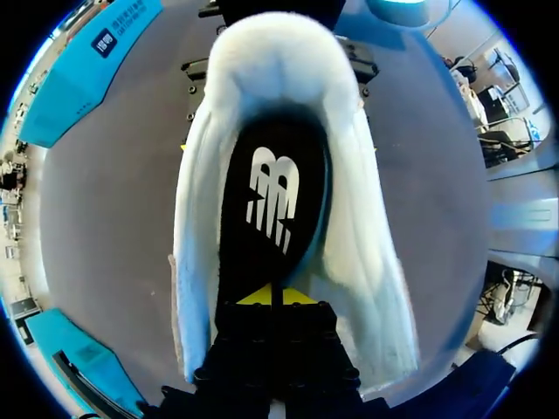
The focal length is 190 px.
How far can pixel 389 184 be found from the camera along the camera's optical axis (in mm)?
150

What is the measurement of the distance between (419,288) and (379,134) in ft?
0.56

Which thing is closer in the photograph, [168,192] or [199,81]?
[199,81]

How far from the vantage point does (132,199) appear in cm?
14.7

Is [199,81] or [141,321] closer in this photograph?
[199,81]

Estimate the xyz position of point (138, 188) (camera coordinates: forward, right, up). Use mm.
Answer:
(147, -142, 25)

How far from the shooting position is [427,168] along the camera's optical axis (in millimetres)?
151

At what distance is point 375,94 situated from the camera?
151 millimetres

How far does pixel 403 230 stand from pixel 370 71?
0.466ft

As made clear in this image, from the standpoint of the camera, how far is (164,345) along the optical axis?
0.469ft

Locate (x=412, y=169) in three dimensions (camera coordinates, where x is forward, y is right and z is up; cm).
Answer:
(15.0, 13.9, 4.6)

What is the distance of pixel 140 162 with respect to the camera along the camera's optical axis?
0.486 ft

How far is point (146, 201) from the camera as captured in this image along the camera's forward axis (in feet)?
0.48

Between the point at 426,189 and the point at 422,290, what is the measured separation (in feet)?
0.37

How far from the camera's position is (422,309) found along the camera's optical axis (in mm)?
148

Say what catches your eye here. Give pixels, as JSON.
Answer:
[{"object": "black insole", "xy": [272, 201]}]

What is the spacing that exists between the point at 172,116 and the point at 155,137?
0.03 metres
